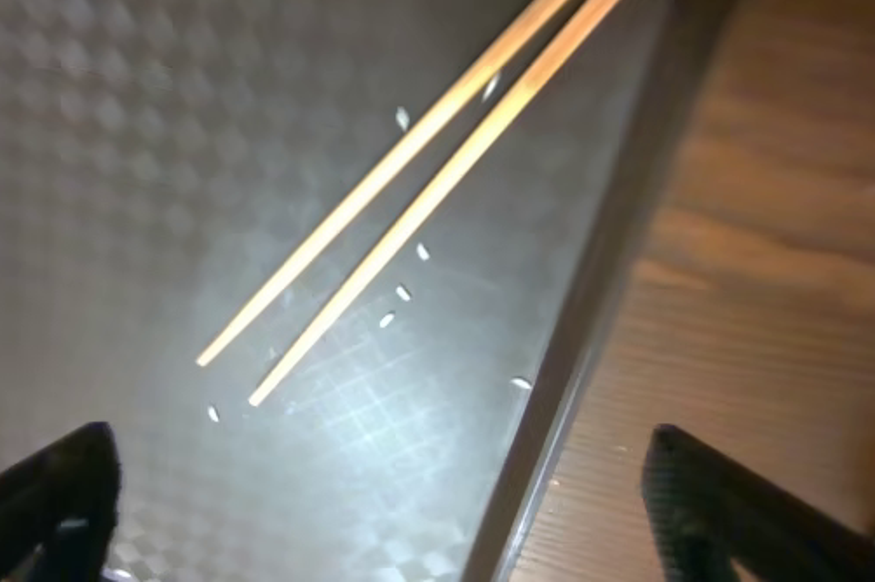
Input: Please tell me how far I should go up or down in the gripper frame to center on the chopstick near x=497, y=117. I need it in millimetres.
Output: Roughly 37mm up.
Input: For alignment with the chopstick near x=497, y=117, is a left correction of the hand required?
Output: nope
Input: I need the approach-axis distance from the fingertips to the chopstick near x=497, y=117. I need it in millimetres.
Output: Around 126mm to go.
